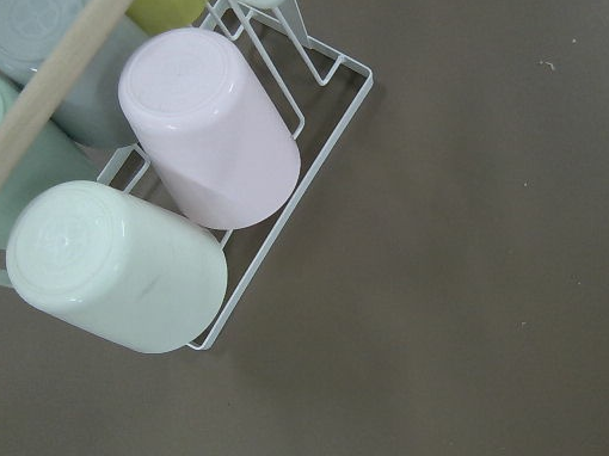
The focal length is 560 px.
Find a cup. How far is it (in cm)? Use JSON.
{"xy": [99, 258], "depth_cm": 22.5}
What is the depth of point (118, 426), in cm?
37.2
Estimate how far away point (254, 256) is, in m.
0.39
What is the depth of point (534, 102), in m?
0.40
